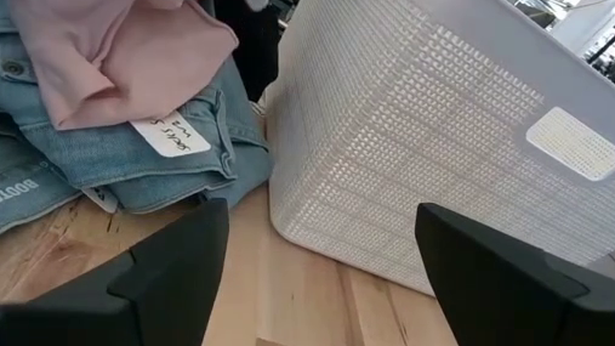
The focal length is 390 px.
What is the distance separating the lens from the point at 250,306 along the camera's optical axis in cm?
25.6

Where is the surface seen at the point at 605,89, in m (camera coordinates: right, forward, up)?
(0.177, 0.243, 0.050)

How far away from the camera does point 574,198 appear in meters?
0.299

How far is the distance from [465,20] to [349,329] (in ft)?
0.717

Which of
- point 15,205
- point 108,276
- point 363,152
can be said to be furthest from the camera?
point 363,152

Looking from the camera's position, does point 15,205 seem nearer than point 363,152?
Yes

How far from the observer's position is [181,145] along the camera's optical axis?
24.8 cm

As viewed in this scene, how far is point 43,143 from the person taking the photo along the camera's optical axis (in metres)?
0.215

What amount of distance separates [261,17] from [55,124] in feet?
0.644

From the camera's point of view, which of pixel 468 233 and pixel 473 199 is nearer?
pixel 468 233

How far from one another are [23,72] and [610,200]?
1.316ft

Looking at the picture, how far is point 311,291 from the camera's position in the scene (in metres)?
0.298

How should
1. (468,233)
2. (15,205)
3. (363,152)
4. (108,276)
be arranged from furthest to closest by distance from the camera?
(363,152), (15,205), (468,233), (108,276)

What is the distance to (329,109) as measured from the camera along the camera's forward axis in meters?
0.291

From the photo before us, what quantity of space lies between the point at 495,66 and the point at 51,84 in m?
0.252

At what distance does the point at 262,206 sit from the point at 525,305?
281 mm

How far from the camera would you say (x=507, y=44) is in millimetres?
223

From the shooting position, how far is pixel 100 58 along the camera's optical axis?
0.213 m

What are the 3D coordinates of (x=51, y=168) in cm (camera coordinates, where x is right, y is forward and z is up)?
(-16.4, 23.8, 0.3)

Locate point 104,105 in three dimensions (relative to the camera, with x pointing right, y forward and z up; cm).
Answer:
(-11.9, 22.0, 4.0)

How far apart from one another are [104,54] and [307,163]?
0.153 m

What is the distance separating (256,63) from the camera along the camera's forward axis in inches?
14.59

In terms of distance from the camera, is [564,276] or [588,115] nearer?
[564,276]
